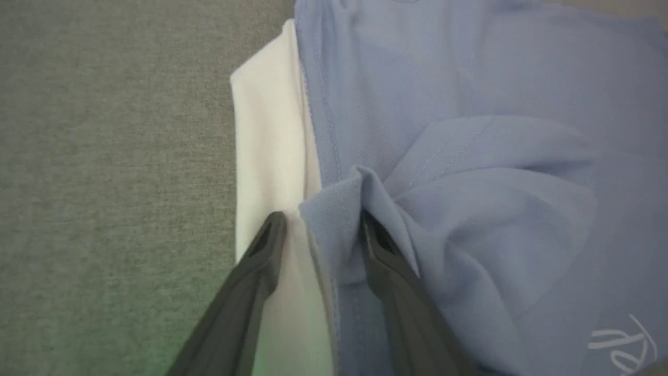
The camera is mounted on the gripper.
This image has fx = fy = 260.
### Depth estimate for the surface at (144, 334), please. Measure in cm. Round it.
Somewhere near 8 cm.

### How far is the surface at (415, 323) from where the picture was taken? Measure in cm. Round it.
It's about 8 cm away.

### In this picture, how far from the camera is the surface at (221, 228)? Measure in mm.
It's 101 mm away.

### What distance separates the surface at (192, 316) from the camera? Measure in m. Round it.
About 0.09 m from the camera.

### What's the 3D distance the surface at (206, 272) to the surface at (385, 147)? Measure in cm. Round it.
Around 11 cm.

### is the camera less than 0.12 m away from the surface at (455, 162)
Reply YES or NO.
NO

